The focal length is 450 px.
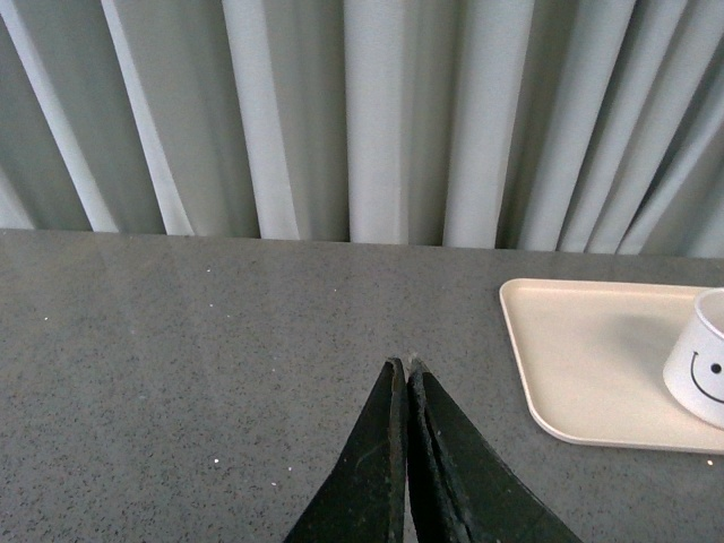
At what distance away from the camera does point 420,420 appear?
8.0cm

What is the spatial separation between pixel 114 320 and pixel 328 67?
377mm

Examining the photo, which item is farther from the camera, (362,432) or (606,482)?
(606,482)

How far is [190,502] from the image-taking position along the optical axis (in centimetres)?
31.7

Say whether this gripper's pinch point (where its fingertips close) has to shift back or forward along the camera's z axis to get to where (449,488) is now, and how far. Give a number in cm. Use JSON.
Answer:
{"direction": "back", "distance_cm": 3.6}

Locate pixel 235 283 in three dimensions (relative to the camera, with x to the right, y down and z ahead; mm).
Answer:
(-153, 6, 553)

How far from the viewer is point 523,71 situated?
1.580 feet

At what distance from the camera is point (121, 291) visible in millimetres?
539

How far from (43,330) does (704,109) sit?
2.492ft

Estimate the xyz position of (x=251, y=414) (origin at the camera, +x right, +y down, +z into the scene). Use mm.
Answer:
(-93, 115, 383)

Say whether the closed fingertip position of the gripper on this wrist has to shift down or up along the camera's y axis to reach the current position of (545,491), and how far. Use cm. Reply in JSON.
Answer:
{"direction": "down", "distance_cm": 13.3}

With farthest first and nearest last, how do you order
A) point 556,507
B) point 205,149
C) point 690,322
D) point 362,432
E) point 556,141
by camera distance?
point 205,149 → point 556,141 → point 690,322 → point 556,507 → point 362,432

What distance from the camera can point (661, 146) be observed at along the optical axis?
0.512m

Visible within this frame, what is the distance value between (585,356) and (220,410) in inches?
13.72

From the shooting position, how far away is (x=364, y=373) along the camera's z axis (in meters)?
0.424

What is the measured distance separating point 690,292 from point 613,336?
0.142 meters

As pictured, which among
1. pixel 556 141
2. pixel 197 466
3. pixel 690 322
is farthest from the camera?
pixel 556 141

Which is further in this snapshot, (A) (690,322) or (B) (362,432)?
(A) (690,322)

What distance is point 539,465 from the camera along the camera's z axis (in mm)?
342

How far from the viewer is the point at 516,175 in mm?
593

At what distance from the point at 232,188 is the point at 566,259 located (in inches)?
18.44

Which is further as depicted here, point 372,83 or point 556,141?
point 556,141

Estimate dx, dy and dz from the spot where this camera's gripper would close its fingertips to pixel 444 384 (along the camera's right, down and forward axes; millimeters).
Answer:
(67, 75, 311)

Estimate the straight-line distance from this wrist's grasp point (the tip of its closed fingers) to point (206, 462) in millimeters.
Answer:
299

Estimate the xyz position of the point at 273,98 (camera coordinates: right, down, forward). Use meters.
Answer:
(-0.099, -0.202, 0.507)

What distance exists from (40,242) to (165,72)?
12.82 inches

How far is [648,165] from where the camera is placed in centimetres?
52.8
